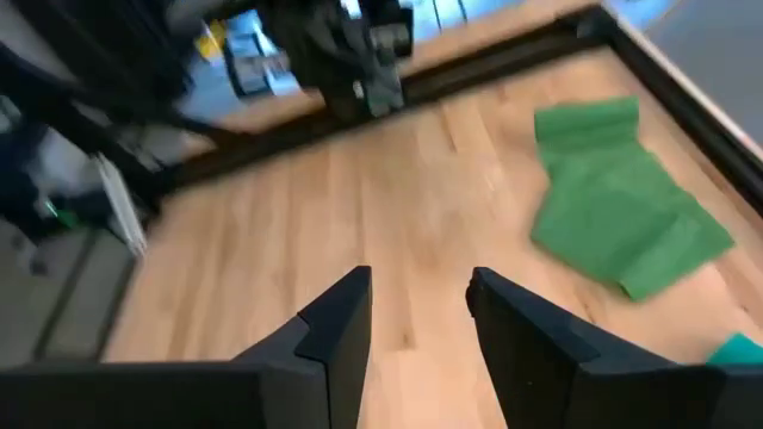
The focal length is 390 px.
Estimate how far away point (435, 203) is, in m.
0.450
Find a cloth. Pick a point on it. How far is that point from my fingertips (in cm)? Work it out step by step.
Where the fingertips would meet: at (426, 281), depth ≈ 10.9 cm
Cloth: at (624, 225), depth ≈ 35.4 cm
Ahead = object depth − fingertip depth = 35.4 − 10.9 = 24.5 cm
Right of the fingertips ≈ 20.7 cm
Down from the fingertips ≈ -0.9 cm
Straight-line distance = √(ahead² + right² + down²) = √(24.5² + 20.7² + (-0.9)²) = 32.1 cm
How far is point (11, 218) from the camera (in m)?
0.653
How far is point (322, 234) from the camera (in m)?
0.482
